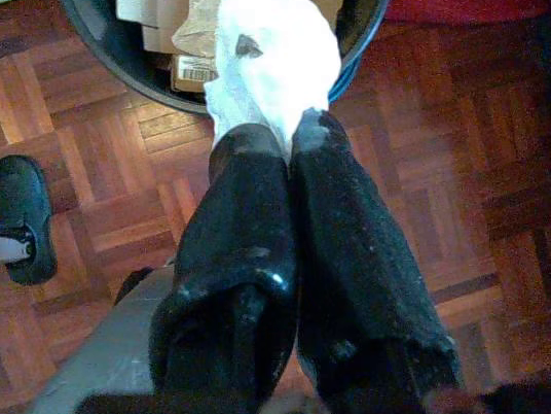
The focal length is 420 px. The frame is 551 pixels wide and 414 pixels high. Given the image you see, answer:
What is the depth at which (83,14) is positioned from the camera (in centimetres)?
39.4

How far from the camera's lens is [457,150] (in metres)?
0.683

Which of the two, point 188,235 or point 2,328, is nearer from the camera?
point 188,235

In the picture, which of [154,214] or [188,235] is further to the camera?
[154,214]

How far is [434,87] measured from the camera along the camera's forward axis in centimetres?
66.1

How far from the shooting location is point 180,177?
2.153 ft

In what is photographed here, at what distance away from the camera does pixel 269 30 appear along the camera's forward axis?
0.287ft

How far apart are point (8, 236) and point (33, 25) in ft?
1.033

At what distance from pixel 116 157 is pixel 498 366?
73.4 cm

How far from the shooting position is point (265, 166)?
64mm

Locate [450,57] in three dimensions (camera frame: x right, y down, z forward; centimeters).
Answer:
(28.1, -24.0, 65.6)

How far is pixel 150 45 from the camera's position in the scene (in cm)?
49.0

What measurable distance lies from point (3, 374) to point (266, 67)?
0.805m

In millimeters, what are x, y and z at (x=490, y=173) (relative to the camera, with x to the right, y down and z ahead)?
(357, -56, 689)

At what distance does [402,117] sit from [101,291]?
1.839 ft

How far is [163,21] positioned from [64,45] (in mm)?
231

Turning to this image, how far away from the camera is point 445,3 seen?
53.9 centimetres

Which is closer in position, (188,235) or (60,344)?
(188,235)

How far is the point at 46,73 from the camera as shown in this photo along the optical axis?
0.618 meters

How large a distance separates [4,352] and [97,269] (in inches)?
8.06

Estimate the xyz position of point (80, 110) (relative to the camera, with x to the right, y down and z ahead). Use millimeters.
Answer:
(-301, -149, 631)
